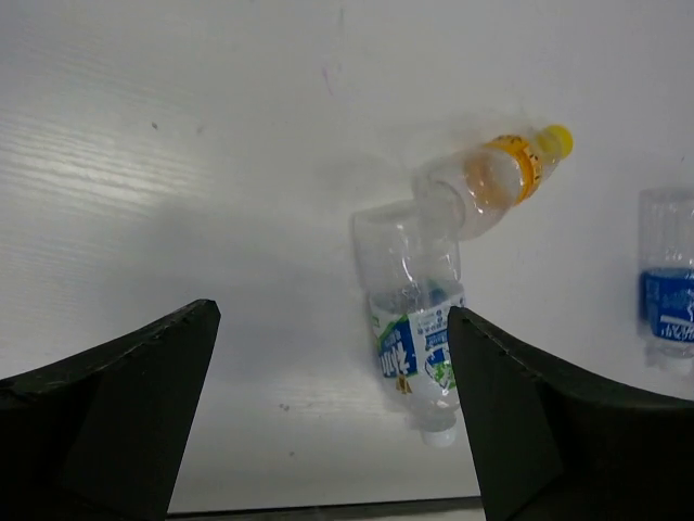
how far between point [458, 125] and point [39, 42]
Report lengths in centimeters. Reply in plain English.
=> The estimated distance from point [39, 42] to point [458, 125] is 29.8 cm.
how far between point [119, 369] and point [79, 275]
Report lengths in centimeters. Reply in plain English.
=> The estimated distance from point [79, 275] to point [119, 369] is 21.3 cm.
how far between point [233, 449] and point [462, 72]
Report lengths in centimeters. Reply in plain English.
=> The estimated distance from point [462, 72] to point [233, 449] is 35.6 cm.
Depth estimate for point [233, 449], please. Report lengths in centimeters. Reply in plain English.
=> Point [233, 449] appears at a camera distance of 31.8 cm.
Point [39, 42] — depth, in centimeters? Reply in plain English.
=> The camera sees point [39, 42] at a depth of 24.3 cm.
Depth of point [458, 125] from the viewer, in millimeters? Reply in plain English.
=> The z-distance from the camera to point [458, 125] is 364 mm.
